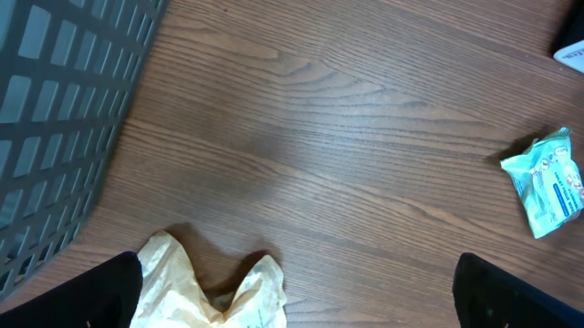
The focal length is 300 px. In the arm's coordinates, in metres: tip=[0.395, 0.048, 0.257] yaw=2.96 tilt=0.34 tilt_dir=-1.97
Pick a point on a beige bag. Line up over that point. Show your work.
Beige bag: pixel (173, 304)
Where the gripper would land: (276, 165)
Gap right in the image: about -0.109 m
Gap up in the image: about -0.142 m
Image right, in the arm's axes = (cos(yaw), sin(yaw)) = (cos(2.96), sin(2.96)) = (-0.984, 0.181)
Image up, in the arm's axes = (-sin(yaw), cos(yaw)) = (-0.181, -0.984)
Move = gap right * image right + gap up * image up = -0.109 * (-0.984, 0.181) + (-0.142) * (-0.181, -0.984) = (0.133, 0.120) m
Goal = tip + move = (0.395, 0.048) + (0.133, 0.120) = (0.528, 0.168) m
Distance to move = sqrt(0.133^2 + 0.120^2) = 0.179 m
Lined up already (within 0.02 m)? 0.179 >= 0.02, so no
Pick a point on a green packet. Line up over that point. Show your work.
Green packet: pixel (542, 169)
Where the gripper would land: (276, 165)
Gap right in the image: about 0.312 m
Gap up in the image: about 0.000 m
Image right, in the arm's axes = (cos(yaw), sin(yaw)) = (cos(2.96), sin(2.96)) = (-0.984, 0.181)
Image up, in the arm's axes = (-sin(yaw), cos(yaw)) = (-0.181, -0.984)
Move = gap right * image right + gap up * image up = 0.312 * (-0.984, 0.181) + 0.000 * (-0.181, -0.984) = (-0.307, 0.056) m
Goal = tip + move = (0.395, 0.048) + (-0.307, 0.056) = (0.088, 0.104) m
Distance to move = sqrt((-0.307)^2 + 0.056^2) = 0.312 m
Lined up already (within 0.02 m)? 0.312 >= 0.02, so no
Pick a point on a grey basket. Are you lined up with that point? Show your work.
Grey basket: pixel (76, 42)
Where the gripper would land: (276, 165)
Gap right in the image: about -0.129 m
Gap up in the image: about 0.096 m
Image right, in the arm's axes = (cos(yaw), sin(yaw)) = (cos(2.96), sin(2.96)) = (-0.984, 0.181)
Image up, in the arm's axes = (-sin(yaw), cos(yaw)) = (-0.181, -0.984)
Move = gap right * image right + gap up * image up = -0.129 * (-0.984, 0.181) + 0.096 * (-0.181, -0.984) = (0.110, -0.118) m
Goal = tip + move = (0.395, 0.048) + (0.110, -0.118) = (0.505, -0.070) m
Distance to move = sqrt(0.110^2 + (-0.118)^2) = 0.161 m
Lined up (within 0.02 m)? 0.161 >= 0.02, so no
